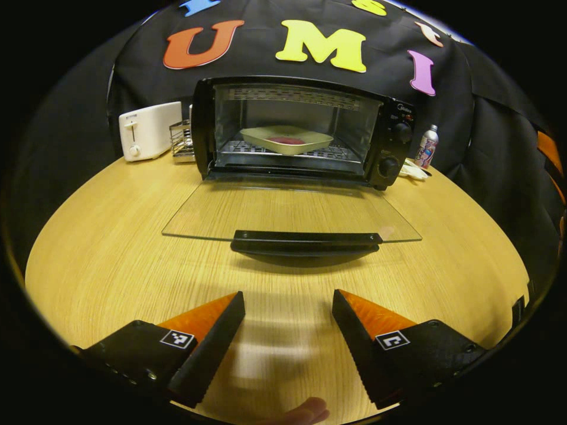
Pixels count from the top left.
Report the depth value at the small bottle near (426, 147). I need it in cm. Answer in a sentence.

From the viewpoint of this photo, the small bottle near (426, 147) is 46.1 cm away.

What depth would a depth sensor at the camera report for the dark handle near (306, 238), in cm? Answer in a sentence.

The distance between the camera and the dark handle near (306, 238) comes out to 15.3 cm.

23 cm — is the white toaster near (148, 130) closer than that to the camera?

No

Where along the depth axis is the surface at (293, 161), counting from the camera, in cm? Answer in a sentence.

The camera is separated from the surface at (293, 161) by 29.5 cm.

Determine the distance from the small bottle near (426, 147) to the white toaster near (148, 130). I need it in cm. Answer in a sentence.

Measured in 3D, the distance from the small bottle near (426, 147) to the white toaster near (148, 130) is 80.3 cm.

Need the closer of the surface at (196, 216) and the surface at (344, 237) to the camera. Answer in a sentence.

Checking the surface at (196, 216) against the surface at (344, 237), the one with less depth is the surface at (344, 237).

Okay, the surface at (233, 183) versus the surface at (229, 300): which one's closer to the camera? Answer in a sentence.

Between the surface at (229, 300) and the surface at (233, 183), the nearer to the camera turns out to be the surface at (229, 300).

